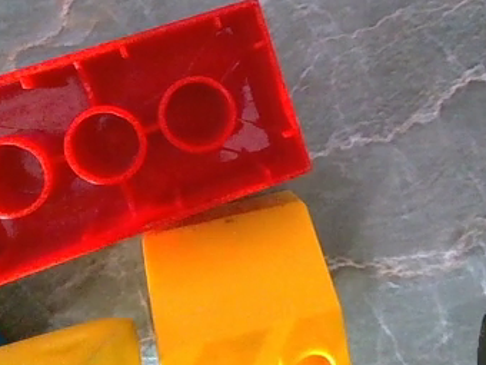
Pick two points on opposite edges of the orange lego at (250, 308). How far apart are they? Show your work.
Physical size: about 3.0 cm
Opposite edges: (157, 337), (331, 285)
Size in pixels = sqrt((331 - 157)^2 + (337 - 285)^2) = 182 px
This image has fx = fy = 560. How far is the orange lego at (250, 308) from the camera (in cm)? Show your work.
Depth = focal length * physical size / size in pixels = 560 * 3.0 / 182 = 9.2 cm
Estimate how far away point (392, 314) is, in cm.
13.0
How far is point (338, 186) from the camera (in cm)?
12.5
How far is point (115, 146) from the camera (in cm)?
10.4
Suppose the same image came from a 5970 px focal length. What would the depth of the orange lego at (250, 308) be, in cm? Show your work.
Depth = focal length * physical size / size in pixels = 5970 * 3.0 / 182 = 98.4 cm
